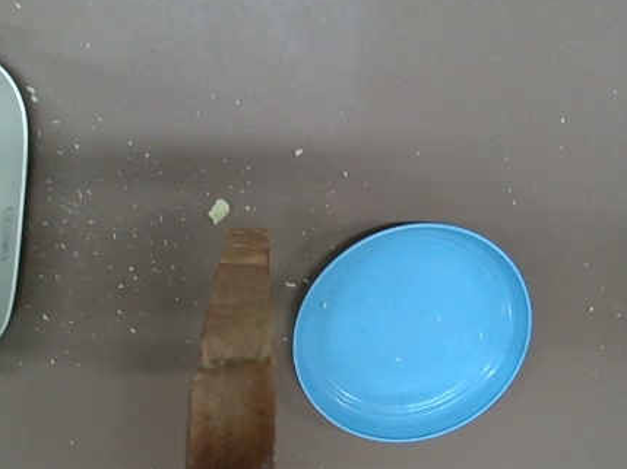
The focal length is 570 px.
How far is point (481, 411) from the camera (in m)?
0.486
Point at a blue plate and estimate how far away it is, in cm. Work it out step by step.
Pixel: (411, 332)
Edges: (294, 332), (529, 332)
Apparent span = 529 - 294 = 235 px
Actual span ≈ 19.7 cm
Depth = focal length * actual span / apparent span = 570 * 19.7 / 235 = 47.8 cm
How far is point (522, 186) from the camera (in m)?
0.447
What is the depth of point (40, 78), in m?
0.395
